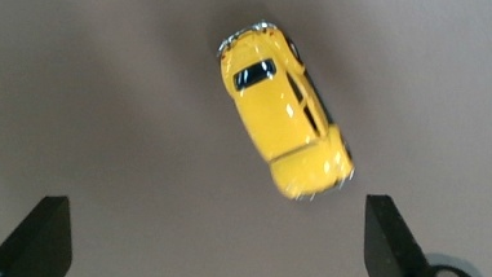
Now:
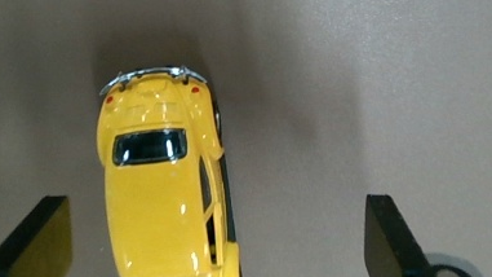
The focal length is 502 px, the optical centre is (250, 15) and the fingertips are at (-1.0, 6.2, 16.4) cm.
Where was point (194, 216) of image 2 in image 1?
[295, 109]
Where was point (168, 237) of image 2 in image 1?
[284, 125]
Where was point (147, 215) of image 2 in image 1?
[267, 116]
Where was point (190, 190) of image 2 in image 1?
[287, 94]
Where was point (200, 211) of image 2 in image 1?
[297, 104]
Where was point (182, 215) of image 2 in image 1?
[289, 111]
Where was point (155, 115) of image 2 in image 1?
[252, 55]
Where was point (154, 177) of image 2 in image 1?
[263, 92]
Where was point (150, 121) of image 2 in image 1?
[250, 59]
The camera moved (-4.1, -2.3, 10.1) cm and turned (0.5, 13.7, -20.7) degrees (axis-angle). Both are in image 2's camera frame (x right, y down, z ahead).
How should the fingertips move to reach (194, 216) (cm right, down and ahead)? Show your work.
Same point in image 1: (295, 109)
Lens distortion: small
Without the rotation = (295, 109) rotated by (-0.5, -13.7, 20.7) degrees = (139, 103)
Shift in y = 103 - 216 = -113 px
Pixels from centre = 103 - 15 = 88 px
Depth = (focal length · move down - pixels from centre · move ahead) / shift = (502 · (-2.3) - 88 · 10.1) / (-113) = (-1154.6 - 888.8) / (-113) = -2043.4 / (-113) = 18.1 cm
Right of the camera = (x - centre x) · depth / focal length = (194 - 250) · 18.1 / 502 = -2.0 cm
Down from the camera = (y - centre y) · depth / focal length = (216 - 15) · 18.1 / 502 = 7.2 cm
From the fingertips = (right, down, depth) - fingertips = (-2.0, 7.2, 18.1) - (-1.0, 6.2, 16.4) = (-1.0, 1.0, 1.7) cm
Would the fingertips close on that exact spot? no
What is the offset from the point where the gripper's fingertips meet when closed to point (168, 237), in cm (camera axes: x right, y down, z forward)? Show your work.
Same point in image 1: (284, 125)
Lens distortion: small
Without the rotation = (284, 125) rotated by (-0.5, -13.7, 20.7) degrees = (122, 115)
Shift in y = 115 - 237 = -122 px
Pixels from centre = 115 - 15 = 100 px
Depth = (focal length · move down - pixels from centre · move ahead) / shift = (502 · (-2.3) - 100 · 10.1) / (-122) = (-1154.6 - 1010) / (-122) = -2164.6 / (-122) = 17.7 cm
Right of the camera = (x - centre x) · depth / focal length = (168 - 250) · 17.7 / 502 = -2.9 cm
Down from the camera = (y - centre y) · depth / focal length = (237 - 15) · 17.7 / 502 = 7.8 cm
From the fingertips = (right, down, depth) - fingertips = (-2.9, 7.8, 17.7) - (-1.0, 6.2, 16.4) = (-1.9, 1.6, 1.3) cm
Would the fingertips close on that exact spot? maybe
